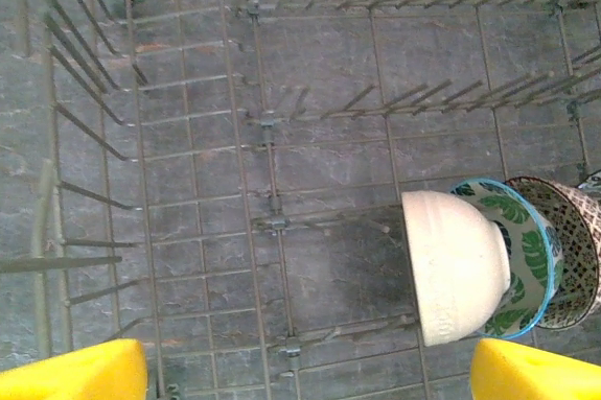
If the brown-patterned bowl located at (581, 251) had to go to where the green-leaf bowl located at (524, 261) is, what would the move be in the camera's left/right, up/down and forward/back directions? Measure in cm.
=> 1.0 centimeters to the left; 1.5 centimeters down; 5.5 centimeters forward
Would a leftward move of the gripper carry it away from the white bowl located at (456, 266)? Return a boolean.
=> true
